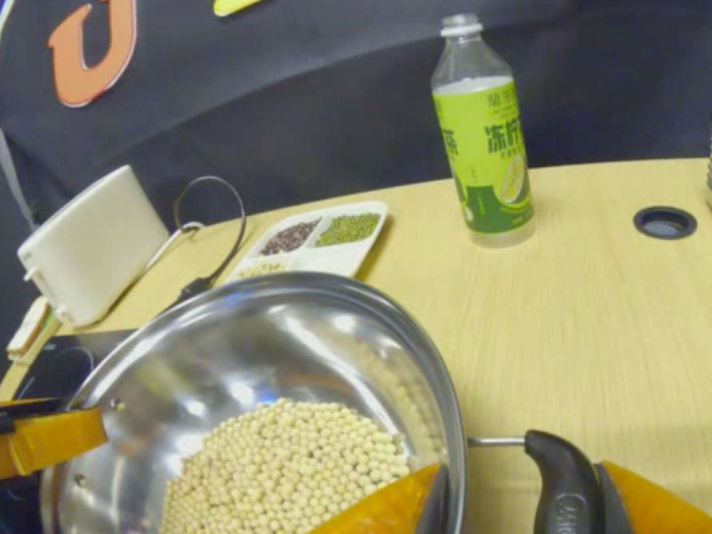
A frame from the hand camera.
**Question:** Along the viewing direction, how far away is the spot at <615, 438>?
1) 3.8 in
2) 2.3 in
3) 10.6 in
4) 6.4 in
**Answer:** 4

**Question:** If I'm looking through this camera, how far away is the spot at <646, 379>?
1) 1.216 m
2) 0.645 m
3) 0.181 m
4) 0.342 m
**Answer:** 3

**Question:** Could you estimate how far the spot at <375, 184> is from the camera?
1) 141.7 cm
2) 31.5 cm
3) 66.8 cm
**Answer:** 3

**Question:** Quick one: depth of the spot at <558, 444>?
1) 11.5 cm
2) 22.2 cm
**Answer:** 1

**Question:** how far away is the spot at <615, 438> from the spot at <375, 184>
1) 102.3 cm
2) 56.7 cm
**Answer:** 2

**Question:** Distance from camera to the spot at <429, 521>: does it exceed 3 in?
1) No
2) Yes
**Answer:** 2

